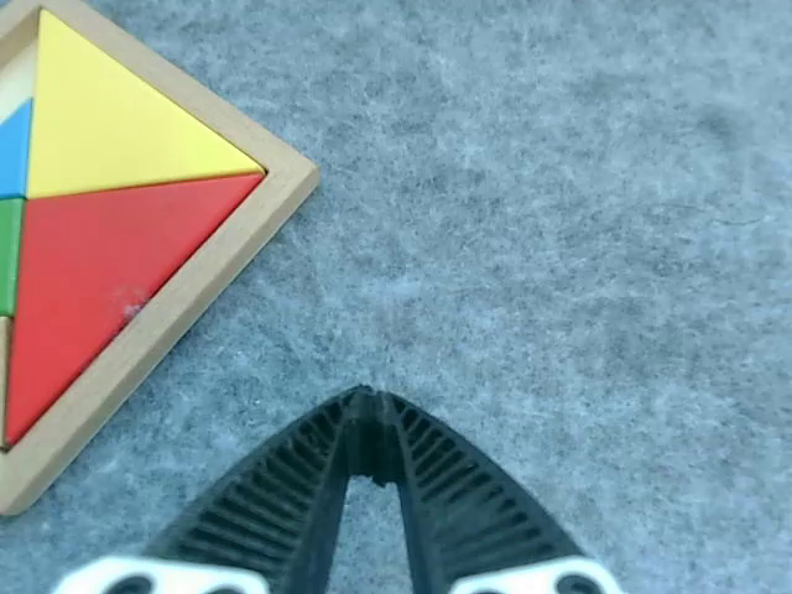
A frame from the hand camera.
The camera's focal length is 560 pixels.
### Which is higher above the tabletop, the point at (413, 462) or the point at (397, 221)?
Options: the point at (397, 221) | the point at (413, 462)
the point at (413, 462)

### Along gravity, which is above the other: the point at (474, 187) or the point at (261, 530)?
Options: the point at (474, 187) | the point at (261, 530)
the point at (261, 530)

